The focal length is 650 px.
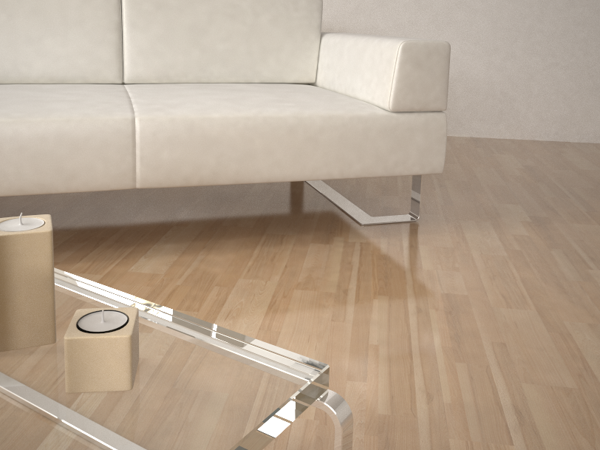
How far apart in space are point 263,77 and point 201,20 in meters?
0.29

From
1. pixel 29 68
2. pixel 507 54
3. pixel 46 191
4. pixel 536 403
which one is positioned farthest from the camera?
pixel 507 54

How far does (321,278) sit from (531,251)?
642mm

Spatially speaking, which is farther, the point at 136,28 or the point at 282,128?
the point at 136,28

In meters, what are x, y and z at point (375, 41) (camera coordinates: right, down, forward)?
(0.23, -0.55, 1.89)

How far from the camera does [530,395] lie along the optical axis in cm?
118

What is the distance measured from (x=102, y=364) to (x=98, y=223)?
137cm

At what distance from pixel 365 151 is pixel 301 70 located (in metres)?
0.63

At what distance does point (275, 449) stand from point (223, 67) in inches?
58.7

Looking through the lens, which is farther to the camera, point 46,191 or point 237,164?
point 237,164

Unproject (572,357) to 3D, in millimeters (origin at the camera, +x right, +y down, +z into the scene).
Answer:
(523, 249, 1304)

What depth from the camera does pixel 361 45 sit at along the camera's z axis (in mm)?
1968

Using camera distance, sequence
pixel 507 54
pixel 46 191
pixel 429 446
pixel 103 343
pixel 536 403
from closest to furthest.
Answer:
1. pixel 103 343
2. pixel 429 446
3. pixel 536 403
4. pixel 46 191
5. pixel 507 54

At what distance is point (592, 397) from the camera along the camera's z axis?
3.86 feet

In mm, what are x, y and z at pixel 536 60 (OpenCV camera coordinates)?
(1283, -881, 3420)

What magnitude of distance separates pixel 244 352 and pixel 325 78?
5.31 ft

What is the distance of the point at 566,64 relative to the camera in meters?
3.41

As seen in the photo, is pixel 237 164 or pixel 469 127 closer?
pixel 237 164

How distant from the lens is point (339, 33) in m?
2.26

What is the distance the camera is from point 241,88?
2.05 metres

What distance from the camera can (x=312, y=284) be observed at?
1.60 m

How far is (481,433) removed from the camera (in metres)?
1.07

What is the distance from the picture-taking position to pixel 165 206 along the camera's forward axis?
7.11 ft
